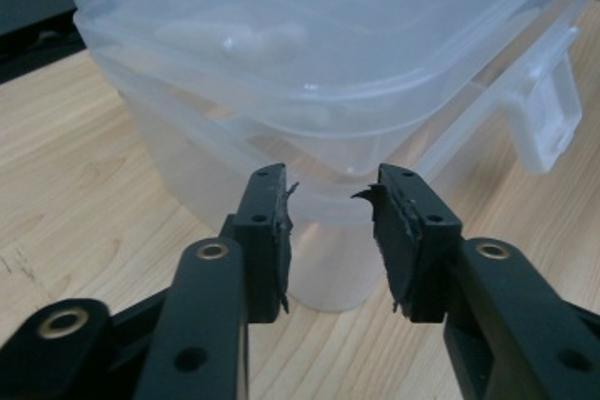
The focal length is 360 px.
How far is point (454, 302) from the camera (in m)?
0.080
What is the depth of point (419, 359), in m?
0.181
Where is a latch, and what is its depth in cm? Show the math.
Location: (549, 117)
Edges: (540, 56), (547, 170)
Apparent size = sqrt((547 - 540)**2 + (170 - 56)**2) = 114 px
Actual size ~ 6.4 cm
Distance from the camera = focal length * actual size / apparent size = 360 * 6.4 / 114 = 20.2 cm
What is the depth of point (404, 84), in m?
0.110
